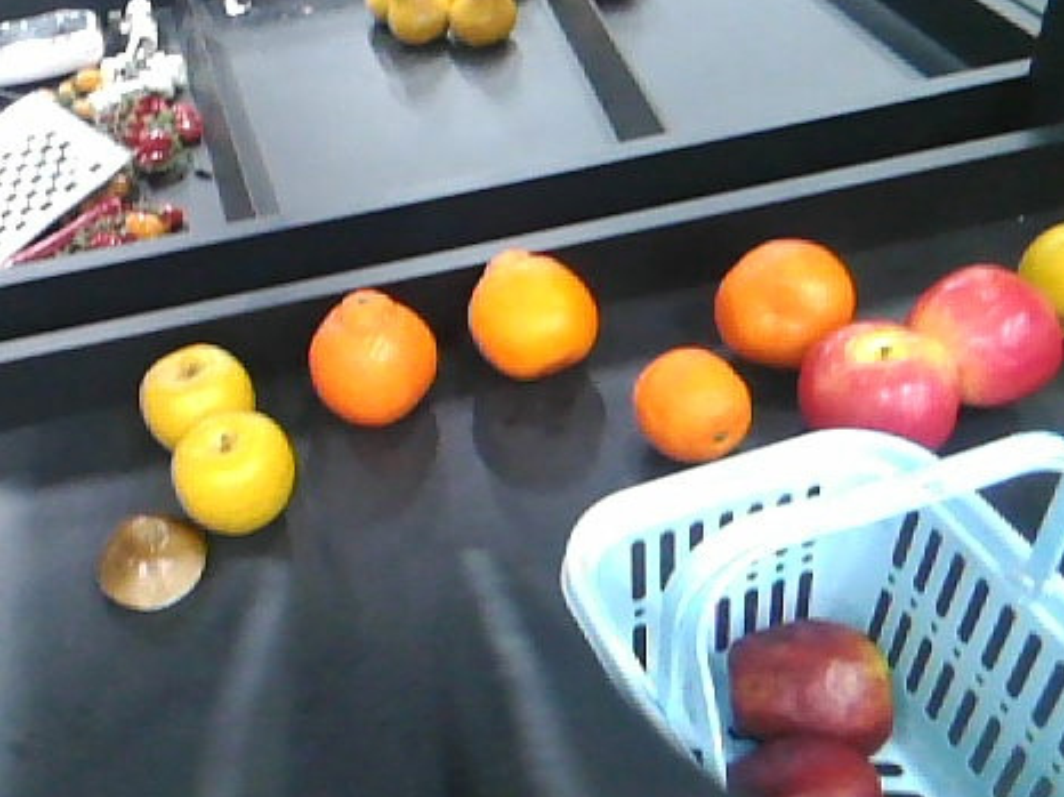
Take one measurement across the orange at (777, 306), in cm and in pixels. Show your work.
Physical size ≈ 9.4 cm
Endpoints: (734, 350), (832, 252)
Size in the image = √((832 - 734)² + (350 - 252)²) = 139 px
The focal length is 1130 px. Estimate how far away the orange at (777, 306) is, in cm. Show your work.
Depth = focal length × physical size / size in the image = 1130 × 9.4 / 139 = 76.4 cm
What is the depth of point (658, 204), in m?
0.981
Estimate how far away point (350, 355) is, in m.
0.792
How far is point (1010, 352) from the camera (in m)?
0.716
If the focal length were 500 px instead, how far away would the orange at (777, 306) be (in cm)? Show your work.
Depth = focal length × physical size / size in the image = 500 × 9.4 / 139 = 33.8 cm
